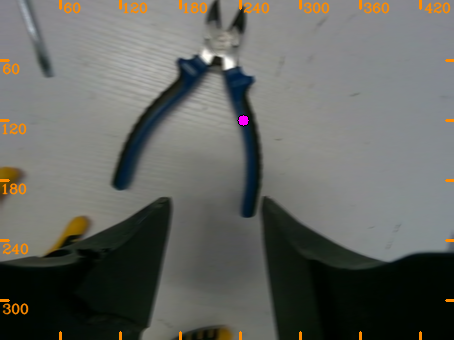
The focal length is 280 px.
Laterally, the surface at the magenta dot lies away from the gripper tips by seventeen millimetres to the right.
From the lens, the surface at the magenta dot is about one hundred ninety-seven millimetres away.
